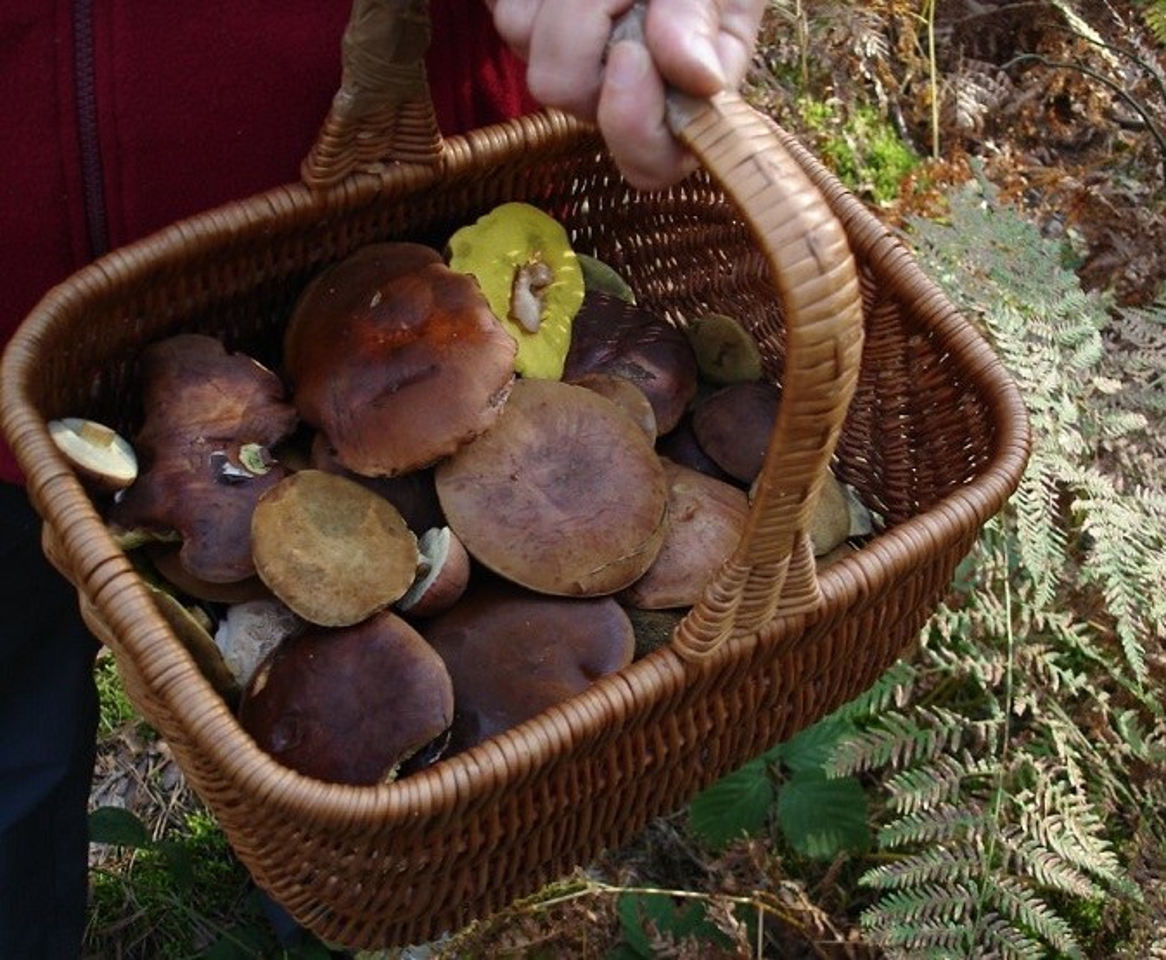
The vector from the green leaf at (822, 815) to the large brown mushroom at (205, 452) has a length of 42 cm.
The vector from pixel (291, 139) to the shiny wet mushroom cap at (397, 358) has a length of 11 cm.
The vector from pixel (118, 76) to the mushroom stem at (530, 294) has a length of 23 cm.
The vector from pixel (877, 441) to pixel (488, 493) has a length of 23 cm.
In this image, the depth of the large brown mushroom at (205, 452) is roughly 81 cm.
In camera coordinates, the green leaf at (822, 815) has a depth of 103 cm.
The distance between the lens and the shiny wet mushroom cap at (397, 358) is 83 cm.
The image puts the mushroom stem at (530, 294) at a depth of 90 cm.
